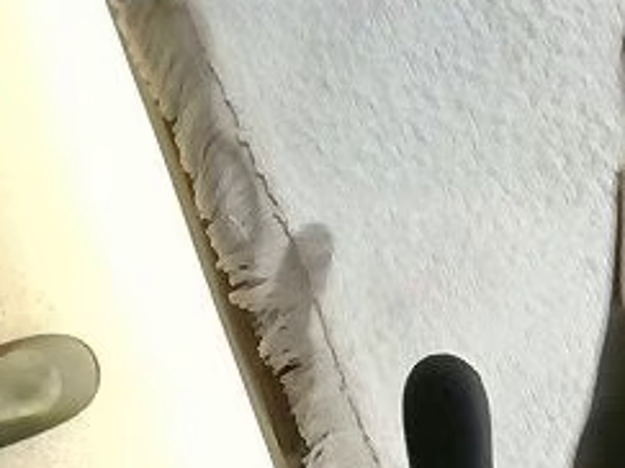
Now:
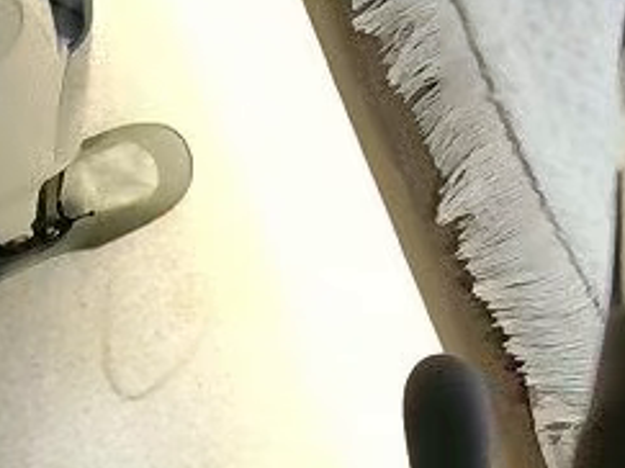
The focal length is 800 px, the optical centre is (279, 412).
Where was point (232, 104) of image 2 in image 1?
[143, 323]
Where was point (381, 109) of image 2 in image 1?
[259, 369]
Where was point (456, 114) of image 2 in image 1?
[315, 396]
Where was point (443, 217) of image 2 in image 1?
out of view
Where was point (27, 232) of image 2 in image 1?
out of view
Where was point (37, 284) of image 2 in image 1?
out of view
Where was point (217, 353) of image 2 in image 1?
out of view
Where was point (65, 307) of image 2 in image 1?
out of view
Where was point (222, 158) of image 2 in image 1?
[129, 373]
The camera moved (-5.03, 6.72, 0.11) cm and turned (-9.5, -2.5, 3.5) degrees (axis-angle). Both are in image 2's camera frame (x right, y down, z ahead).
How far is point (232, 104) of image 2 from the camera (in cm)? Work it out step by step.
In image 1: (143, 323)
Lens distortion: small
With the camera's turn undone = (143, 323) rotated by (9.5, 2.5, -3.5) degrees = (166, 194)
Disparity in y = 194 - 104 = 90 px
Pixels from centre = 194 - 412 = -218 px
Depth = (focal length * move down - pixels from centre * move ahead) / disparity = (800 * 6.72 - (-218) * 0.11) / 90 = (5376 - (-23.98)) / 90 = 5399.98 / 90 = 60.0 cm
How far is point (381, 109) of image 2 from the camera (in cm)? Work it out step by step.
In image 1: (259, 369)
Lens distortion: small
With the camera's turn undone = (259, 369) rotated by (9.5, 2.5, -3.5) degrees = (287, 234)
Disparity in y = 234 - 109 = 125 px
Pixels from centre = 234 - 412 = -178 px
Depth = (focal length * move down - pixels from centre * move ahead) / disparity = (800 * 6.72 - (-178) * 0.11) / 125 = (5376 - (-19.58)) / 125 = 5395.58 / 125 = 43.2 cm
